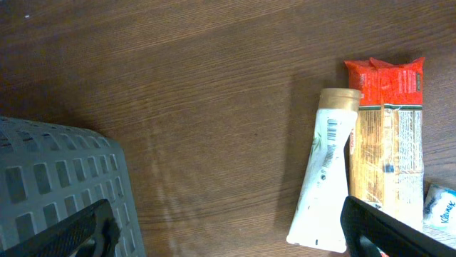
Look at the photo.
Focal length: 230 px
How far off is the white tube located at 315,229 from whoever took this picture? 308 millimetres
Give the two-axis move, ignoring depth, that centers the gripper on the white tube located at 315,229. right 117 millimetres / down 184 millimetres
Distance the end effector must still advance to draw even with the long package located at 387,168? 165 millimetres
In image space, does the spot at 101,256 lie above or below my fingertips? below
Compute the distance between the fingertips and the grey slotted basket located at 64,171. 202 millimetres
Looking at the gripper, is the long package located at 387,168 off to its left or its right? right
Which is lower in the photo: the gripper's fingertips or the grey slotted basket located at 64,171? the gripper's fingertips
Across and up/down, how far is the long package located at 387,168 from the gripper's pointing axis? right 198 millimetres / down 98 millimetres
